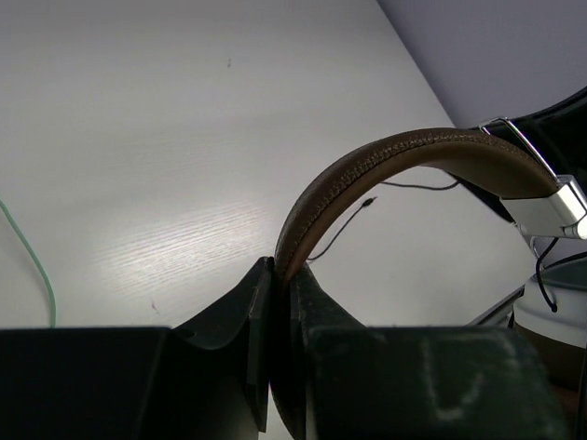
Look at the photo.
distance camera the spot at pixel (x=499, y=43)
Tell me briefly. About 67.1 cm.
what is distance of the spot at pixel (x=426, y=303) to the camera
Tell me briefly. Close to 53.0 cm.
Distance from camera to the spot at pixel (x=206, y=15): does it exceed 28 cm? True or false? True
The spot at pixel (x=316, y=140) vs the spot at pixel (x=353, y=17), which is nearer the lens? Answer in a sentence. The spot at pixel (x=316, y=140) is the nearer one.
